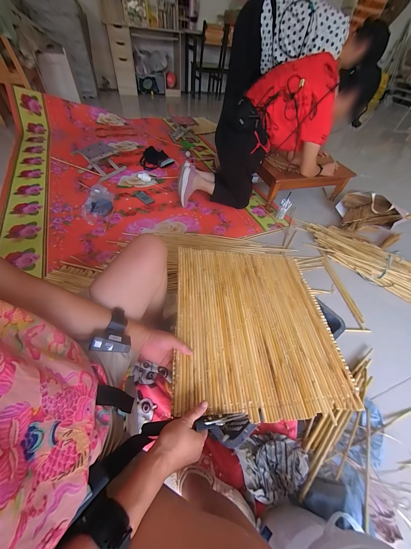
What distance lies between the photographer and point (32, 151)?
1.724m

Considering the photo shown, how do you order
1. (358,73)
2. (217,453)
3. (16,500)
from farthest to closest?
1. (358,73)
2. (217,453)
3. (16,500)

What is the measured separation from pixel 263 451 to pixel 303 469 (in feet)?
0.369

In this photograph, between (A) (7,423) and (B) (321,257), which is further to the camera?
(B) (321,257)

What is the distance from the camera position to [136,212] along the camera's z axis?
4.411ft

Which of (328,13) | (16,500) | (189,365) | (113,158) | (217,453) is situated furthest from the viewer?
(113,158)

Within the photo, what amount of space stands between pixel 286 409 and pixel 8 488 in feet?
1.453

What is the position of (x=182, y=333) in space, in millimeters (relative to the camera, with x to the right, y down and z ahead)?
(-58, 148, 498)

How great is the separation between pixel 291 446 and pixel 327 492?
12.6 centimetres

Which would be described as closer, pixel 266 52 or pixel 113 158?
pixel 266 52

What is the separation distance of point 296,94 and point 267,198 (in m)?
0.669

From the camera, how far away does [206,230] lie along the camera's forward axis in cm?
129.0

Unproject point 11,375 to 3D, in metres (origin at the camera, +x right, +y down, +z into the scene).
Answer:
(-0.205, 0.107, 0.209)

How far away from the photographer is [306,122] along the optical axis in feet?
3.134

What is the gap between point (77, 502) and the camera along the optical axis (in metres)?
0.241

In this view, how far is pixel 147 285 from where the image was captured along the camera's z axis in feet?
1.612

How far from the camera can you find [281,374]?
0.475 metres

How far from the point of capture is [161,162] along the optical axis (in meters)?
1.789

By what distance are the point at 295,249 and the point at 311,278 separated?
0.232 metres

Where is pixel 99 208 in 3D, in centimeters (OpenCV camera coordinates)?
(-67.3, -41.5, 125.5)

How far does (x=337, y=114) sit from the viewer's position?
1075 mm

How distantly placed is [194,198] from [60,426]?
145.7cm
